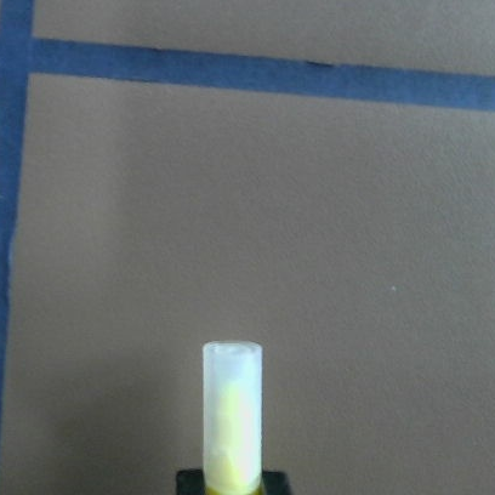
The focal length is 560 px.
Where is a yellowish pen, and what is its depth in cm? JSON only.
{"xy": [231, 416], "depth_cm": 13.7}
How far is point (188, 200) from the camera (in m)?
0.166
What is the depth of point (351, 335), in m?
0.166
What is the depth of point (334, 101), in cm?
16.7
